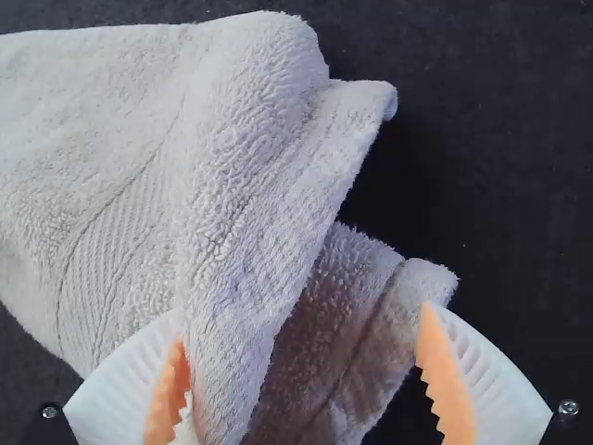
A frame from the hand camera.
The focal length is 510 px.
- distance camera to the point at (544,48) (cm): 15.0
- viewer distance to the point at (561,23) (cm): 14.9
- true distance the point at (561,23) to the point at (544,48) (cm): 1.5
